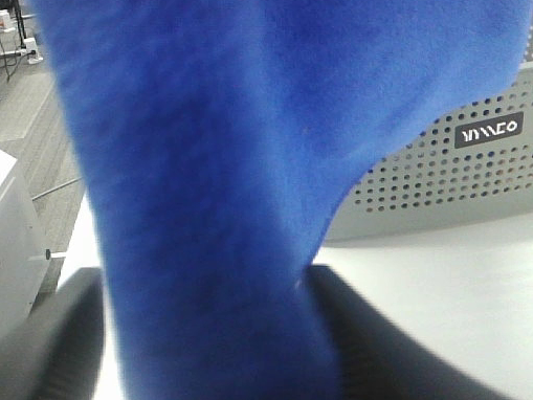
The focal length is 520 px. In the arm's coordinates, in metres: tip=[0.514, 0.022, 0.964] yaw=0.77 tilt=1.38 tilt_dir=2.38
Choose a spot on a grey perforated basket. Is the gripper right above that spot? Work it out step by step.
Grey perforated basket: pixel (466, 172)
Spot straight below the gripper: below the picture
Offset right in the picture ≈ 0.204 m
Offset up in the picture ≈ 0.292 m
Picture right, in the arm's axes = (cos(yaw), sin(yaw)) = (cos(0.77), sin(0.77)) = (0.718, 0.696)
Picture up, in the arm's axes = (-sin(yaw), cos(yaw)) = (-0.696, 0.718)
Move = offset right × picture right + offset up × picture up = 0.204 × (0.718, 0.696) + 0.292 × (-0.696, 0.718) = (-0.057, 0.352) m
Target = tip + move = (0.514, 0.022) + (-0.057, 0.352) = (0.457, 0.374) m
Length of the move = √((-0.057)² + 0.352²) = 0.357 m
Lined up (within 0.02 m)? 0.357 ≥ 0.02, so no
